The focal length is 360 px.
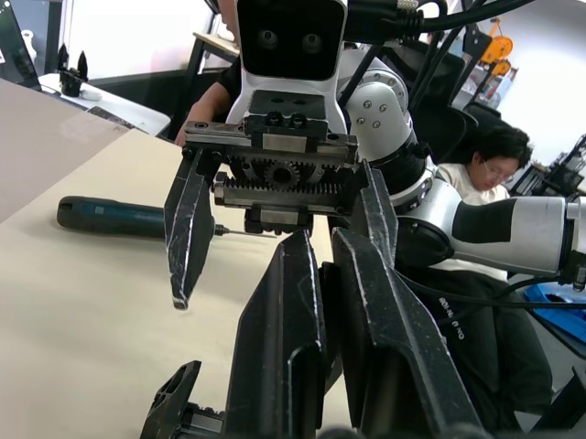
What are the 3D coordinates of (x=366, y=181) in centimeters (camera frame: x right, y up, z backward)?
(3.1, 1.5, -14.8)

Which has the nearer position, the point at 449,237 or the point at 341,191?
the point at 341,191

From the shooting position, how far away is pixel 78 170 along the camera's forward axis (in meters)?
0.471

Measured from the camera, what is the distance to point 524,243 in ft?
0.903

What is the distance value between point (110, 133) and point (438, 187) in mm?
526

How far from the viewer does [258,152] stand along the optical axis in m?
0.150

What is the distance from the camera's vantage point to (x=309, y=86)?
0.161 meters

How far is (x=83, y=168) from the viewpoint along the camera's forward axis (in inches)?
18.90

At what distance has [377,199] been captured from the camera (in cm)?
13.8

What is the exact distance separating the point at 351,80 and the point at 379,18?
7.6 centimetres

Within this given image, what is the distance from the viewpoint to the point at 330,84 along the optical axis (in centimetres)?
16.1

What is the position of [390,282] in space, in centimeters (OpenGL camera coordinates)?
(1.9, -1.3, -6.9)

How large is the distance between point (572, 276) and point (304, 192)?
235 mm

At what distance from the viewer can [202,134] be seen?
5.90 inches

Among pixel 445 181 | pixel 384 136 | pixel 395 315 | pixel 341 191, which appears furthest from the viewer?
pixel 445 181

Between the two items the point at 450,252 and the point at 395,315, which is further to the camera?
the point at 450,252

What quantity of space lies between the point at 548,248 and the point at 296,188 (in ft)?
0.732
